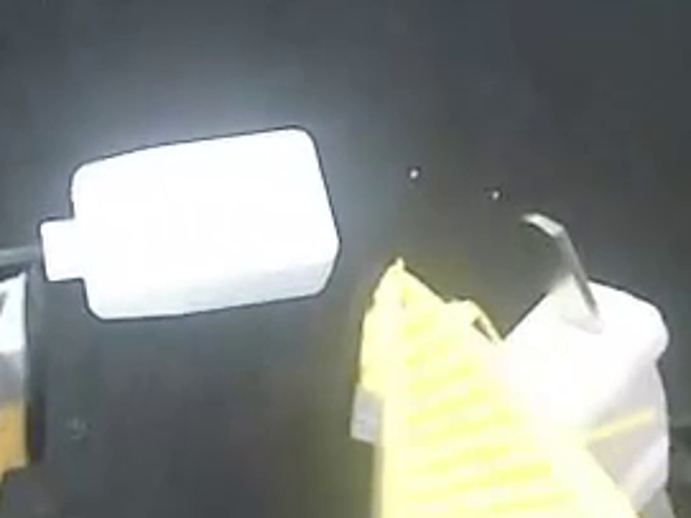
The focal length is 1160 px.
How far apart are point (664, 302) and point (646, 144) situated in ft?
0.128

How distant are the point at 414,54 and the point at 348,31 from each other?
0.016 m

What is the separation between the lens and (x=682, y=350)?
25.9 cm

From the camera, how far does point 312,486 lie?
9.00 inches

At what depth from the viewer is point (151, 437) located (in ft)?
0.737

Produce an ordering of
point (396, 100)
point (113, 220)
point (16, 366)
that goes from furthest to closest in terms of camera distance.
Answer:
point (396, 100)
point (113, 220)
point (16, 366)

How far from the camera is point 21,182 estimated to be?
9.40 inches

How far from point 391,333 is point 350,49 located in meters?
0.172

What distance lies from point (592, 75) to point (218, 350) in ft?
0.380

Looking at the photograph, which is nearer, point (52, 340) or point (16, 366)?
point (16, 366)

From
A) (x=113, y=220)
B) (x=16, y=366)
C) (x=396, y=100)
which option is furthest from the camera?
(x=396, y=100)

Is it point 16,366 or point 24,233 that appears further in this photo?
point 24,233

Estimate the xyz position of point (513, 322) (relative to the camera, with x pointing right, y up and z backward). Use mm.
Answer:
(34, -13, -253)

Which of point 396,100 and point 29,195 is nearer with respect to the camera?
point 29,195

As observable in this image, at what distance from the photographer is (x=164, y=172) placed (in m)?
0.227

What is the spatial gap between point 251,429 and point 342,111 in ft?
0.254

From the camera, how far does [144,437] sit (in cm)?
22.4

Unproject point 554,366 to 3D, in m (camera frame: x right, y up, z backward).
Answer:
(0.022, -0.011, -0.130)

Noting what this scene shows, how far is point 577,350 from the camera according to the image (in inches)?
5.12

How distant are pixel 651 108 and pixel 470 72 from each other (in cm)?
4.3

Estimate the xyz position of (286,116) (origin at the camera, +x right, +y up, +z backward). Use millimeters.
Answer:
(-13, 32, -261)

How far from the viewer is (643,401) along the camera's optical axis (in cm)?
12.9

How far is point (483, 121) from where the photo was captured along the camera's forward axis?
0.273m
